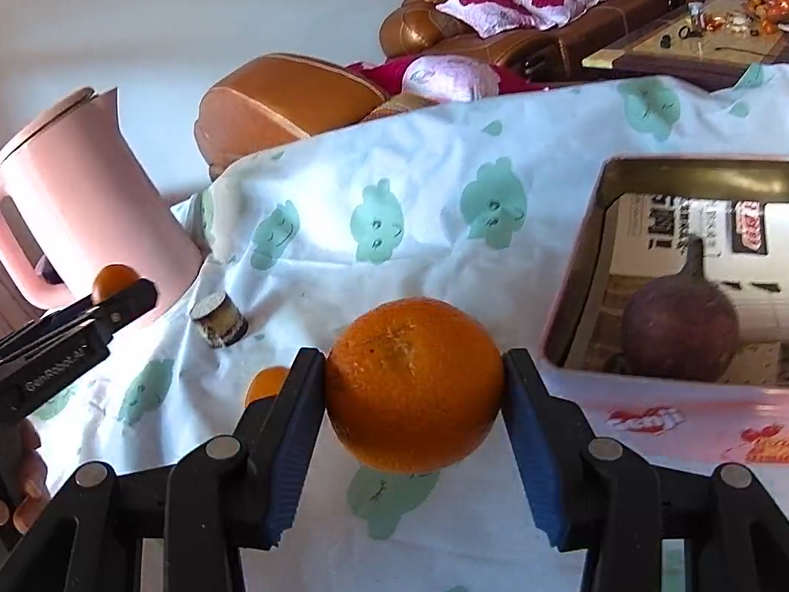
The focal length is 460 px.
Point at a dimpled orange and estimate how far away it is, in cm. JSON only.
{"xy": [416, 385], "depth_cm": 10.0}
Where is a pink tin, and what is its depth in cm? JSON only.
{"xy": [771, 422], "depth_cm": 10.8}
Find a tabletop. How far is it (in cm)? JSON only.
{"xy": [405, 190], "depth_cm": 33.3}
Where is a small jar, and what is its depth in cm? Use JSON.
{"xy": [220, 321], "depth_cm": 29.4}
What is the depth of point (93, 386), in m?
0.312
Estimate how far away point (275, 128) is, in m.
1.199
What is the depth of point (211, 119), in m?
1.541
